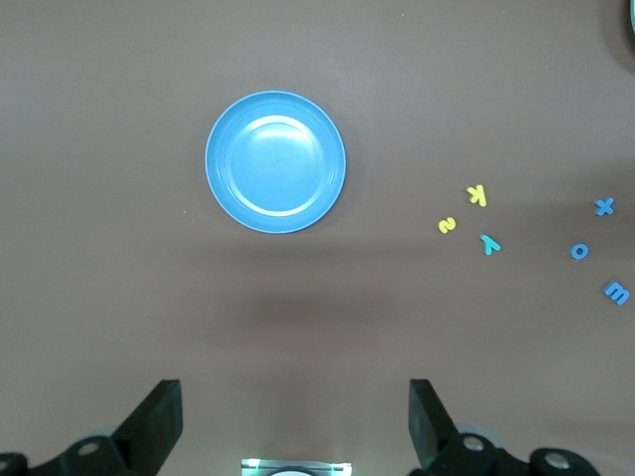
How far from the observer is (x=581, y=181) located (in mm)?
569

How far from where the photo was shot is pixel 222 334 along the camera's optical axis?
621 millimetres

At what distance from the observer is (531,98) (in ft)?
1.791

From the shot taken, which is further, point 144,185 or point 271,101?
point 144,185

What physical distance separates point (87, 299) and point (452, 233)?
582 millimetres

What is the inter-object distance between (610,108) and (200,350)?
0.718 meters

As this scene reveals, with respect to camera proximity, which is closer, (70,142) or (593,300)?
(70,142)

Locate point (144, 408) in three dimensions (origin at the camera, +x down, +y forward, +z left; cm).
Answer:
(5.6, 12.6, 5.7)

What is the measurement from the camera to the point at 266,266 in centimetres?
59.9

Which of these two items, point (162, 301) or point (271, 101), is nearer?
point (271, 101)

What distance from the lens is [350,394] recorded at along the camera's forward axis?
640 mm

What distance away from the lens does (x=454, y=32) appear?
530 mm

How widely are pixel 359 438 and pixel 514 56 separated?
2.115 feet

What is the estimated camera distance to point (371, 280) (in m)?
0.601

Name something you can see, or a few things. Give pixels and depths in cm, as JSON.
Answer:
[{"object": "blue plate", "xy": [274, 162], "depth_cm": 56.4}]

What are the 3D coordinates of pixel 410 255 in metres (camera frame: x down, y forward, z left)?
(0.027, 0.593, -0.143)

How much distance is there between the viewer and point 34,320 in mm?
620

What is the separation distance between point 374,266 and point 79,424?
573mm
